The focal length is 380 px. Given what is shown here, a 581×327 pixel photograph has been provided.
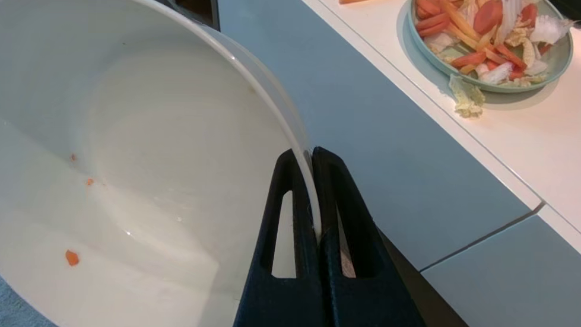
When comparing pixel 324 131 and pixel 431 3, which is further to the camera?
pixel 324 131

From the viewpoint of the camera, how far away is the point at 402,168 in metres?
0.523

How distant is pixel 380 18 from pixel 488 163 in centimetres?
22.2

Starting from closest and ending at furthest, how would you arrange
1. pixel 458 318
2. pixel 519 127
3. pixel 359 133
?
pixel 519 127 < pixel 359 133 < pixel 458 318

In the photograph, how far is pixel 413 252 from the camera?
62.5cm

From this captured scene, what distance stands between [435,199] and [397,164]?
0.067 metres

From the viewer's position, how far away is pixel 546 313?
45.0 cm

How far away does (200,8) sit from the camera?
33.76 inches

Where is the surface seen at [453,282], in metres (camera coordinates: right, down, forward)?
(0.247, 0.181, 0.579)

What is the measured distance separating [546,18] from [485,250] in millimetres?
283

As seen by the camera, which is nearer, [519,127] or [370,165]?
[519,127]

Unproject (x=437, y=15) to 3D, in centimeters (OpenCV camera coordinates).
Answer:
(17.5, -17.6, 46.4)

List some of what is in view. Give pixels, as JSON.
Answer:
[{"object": "plain round white bowl", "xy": [105, 176]}]

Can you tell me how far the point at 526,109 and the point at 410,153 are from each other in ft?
0.440

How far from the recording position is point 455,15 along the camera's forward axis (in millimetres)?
460

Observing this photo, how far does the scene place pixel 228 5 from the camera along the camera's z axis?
0.669m

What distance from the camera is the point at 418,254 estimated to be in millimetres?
619

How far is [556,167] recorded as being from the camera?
1.338ft
